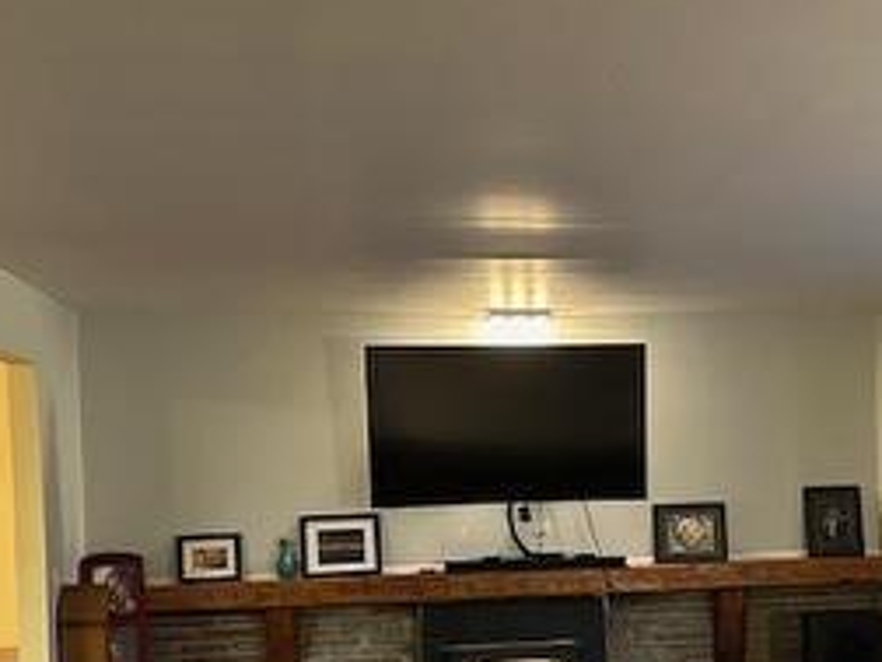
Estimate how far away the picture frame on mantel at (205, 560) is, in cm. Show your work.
Opposite edges: (176, 556), (243, 556)
Physical size: about 32.8 cm
Size in pixels = 243 - 176 = 67 px
Focal length: about 1290 px
Distance = focal length * physical size / size in pixels = 1290 * 32.8 / 67 = 631.5 cm
